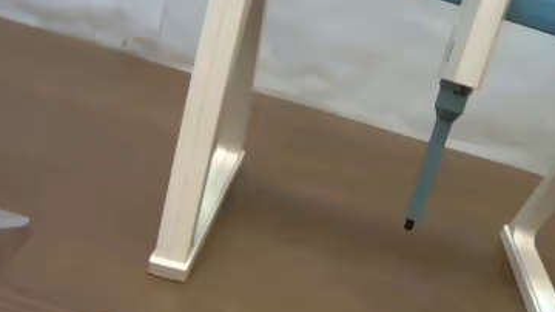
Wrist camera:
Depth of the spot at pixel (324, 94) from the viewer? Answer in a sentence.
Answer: As far as I can tell, the spot at pixel (324, 94) is 622 mm from the camera.
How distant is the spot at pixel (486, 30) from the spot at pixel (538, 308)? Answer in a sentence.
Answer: The 3D distance between the spot at pixel (538, 308) and the spot at pixel (486, 30) comes to 233 mm.
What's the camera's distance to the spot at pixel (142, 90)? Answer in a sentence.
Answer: From the lens, the spot at pixel (142, 90) is about 568 mm away.
